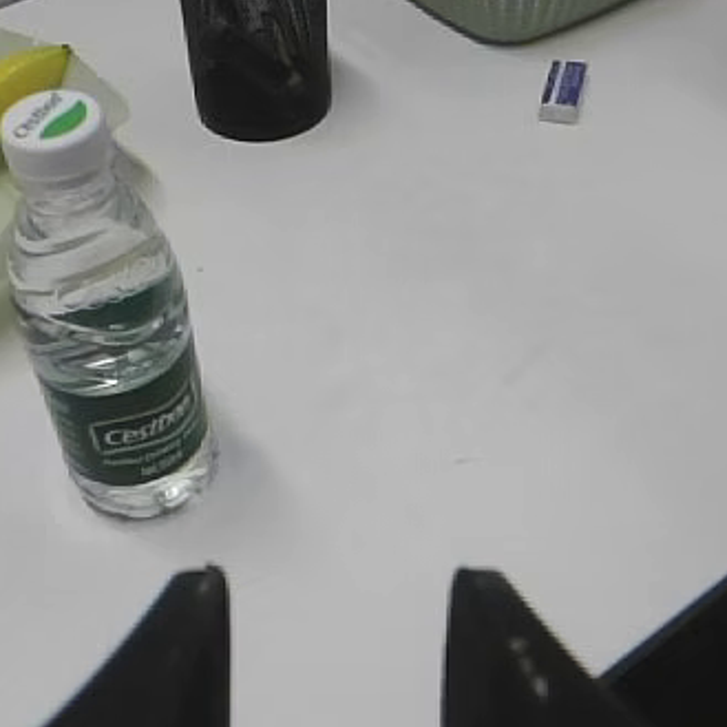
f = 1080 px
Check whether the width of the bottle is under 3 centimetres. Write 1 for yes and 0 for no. 0
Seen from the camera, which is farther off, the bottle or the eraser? The eraser
